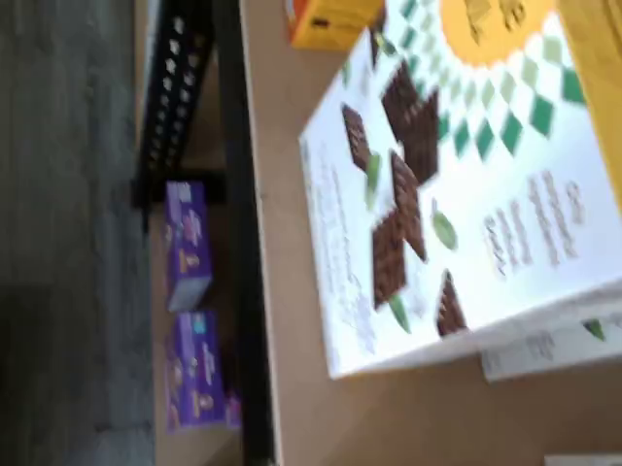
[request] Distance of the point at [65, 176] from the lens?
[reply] I'd estimate 106.0 centimeters.
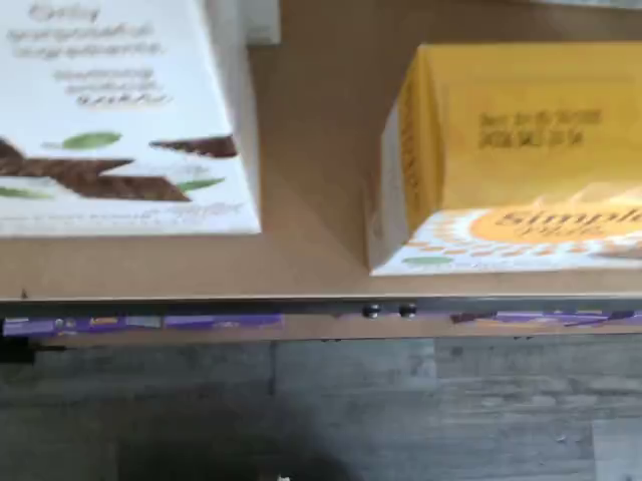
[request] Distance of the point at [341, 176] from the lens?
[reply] I'd estimate 29.1 centimeters.
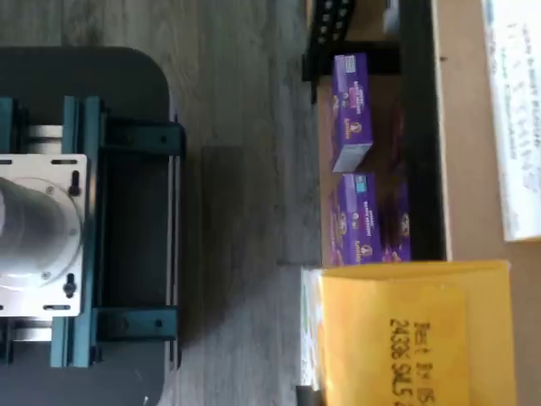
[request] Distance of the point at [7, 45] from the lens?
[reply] I'd estimate 108.8 centimeters.
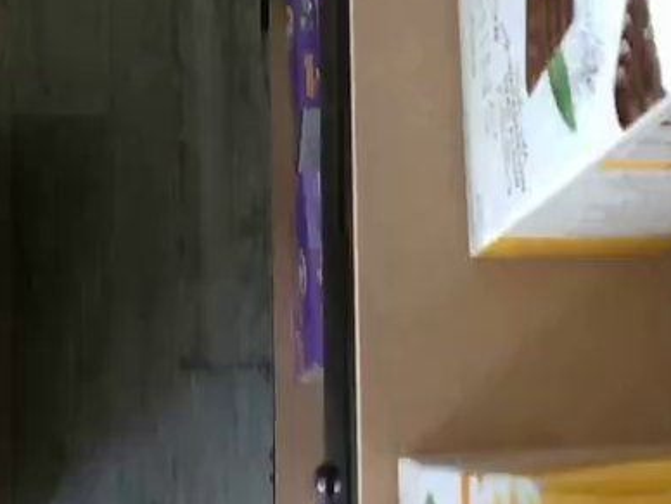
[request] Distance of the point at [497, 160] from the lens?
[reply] I'd estimate 23.3 centimeters.
